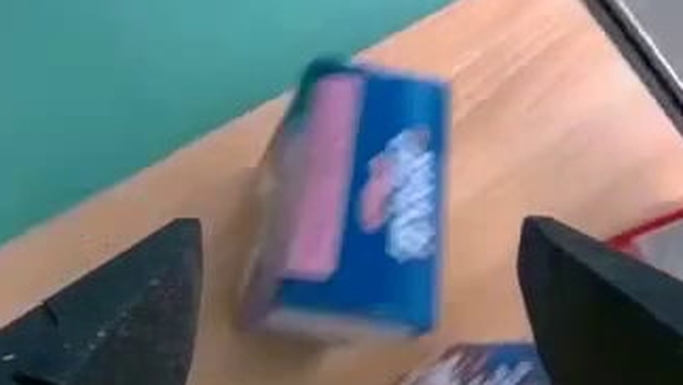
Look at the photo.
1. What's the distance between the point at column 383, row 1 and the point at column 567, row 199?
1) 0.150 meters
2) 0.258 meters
1) 0.150 meters
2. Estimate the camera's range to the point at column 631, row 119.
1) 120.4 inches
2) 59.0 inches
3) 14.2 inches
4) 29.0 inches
3) 14.2 inches
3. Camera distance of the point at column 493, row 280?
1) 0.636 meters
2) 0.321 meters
2) 0.321 meters
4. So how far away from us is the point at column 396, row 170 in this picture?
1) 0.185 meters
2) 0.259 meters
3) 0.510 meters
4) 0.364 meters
1) 0.185 meters
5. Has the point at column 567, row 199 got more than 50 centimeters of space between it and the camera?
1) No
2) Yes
1) No
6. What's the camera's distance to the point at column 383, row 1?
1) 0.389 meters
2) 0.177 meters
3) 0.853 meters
1) 0.389 meters
